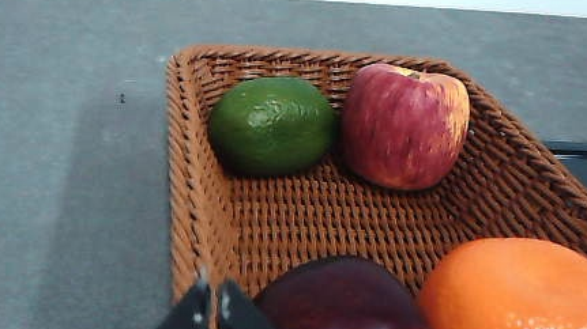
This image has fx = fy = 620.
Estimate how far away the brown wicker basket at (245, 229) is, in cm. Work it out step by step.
Real size ≈ 19.7 cm
Edges: (171, 171), (565, 167)
Apparent size = √((565 - 171)² + (171 - 167)²) = 394 px
Depth = focal length · real size / apparent size = 620 · 19.7 / 394 = 31.0 cm
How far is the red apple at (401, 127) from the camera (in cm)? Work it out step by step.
Real size ≈ 6.7 cm
Edges: (342, 117), (464, 139)
Apparent size = √((464 - 342)² + (139 - 117)²) = 124 px
Depth = focal length · real size / apparent size = 620 · 6.7 / 124 = 33.5 cm
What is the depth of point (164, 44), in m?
0.574
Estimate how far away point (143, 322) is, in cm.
28.1
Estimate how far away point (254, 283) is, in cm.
29.3
